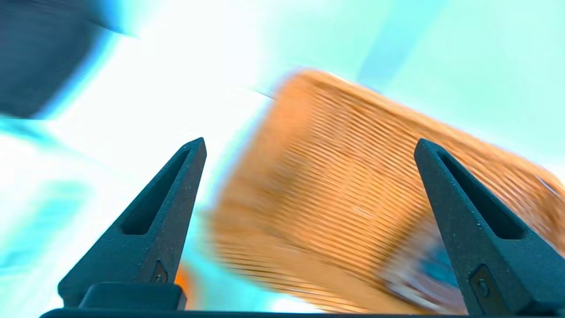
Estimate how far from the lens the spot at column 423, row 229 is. Roughly 29.1 cm
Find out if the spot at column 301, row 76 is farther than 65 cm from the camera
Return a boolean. False
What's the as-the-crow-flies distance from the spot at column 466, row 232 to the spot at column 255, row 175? Roughly 18.7 cm
